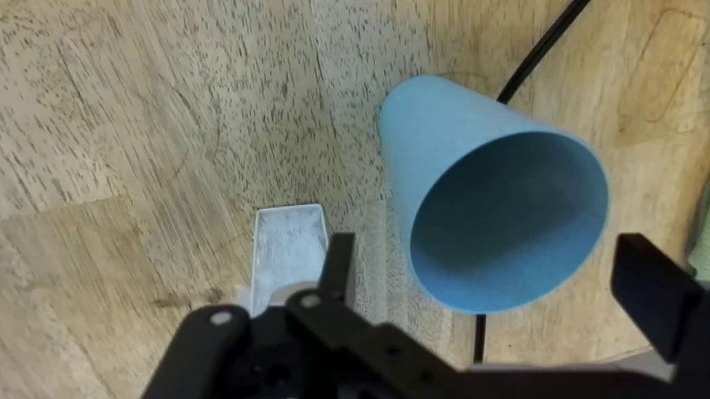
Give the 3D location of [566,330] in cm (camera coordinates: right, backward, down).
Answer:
(19.0, -44.3, 11.8)

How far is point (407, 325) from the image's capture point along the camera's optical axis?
0.398m

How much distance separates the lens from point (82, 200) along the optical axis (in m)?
0.299

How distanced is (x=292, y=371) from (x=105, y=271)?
0.250 m

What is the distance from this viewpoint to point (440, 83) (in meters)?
0.270

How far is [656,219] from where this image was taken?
1.264 ft

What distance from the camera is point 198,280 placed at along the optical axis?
0.341 m

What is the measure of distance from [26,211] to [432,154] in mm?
240

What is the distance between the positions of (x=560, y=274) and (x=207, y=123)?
0.201 metres

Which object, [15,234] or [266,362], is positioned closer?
[266,362]

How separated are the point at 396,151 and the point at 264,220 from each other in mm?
116

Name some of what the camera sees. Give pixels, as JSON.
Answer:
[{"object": "black kettle cord", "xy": [571, 14]}]

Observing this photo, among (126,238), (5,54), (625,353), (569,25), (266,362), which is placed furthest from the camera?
(625,353)

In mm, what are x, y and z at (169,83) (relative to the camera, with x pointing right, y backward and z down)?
(-97, -274, -62)

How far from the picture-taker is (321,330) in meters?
0.106

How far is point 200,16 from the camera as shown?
25.9 cm

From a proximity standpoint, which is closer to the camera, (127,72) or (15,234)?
(127,72)

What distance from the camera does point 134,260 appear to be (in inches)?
12.79
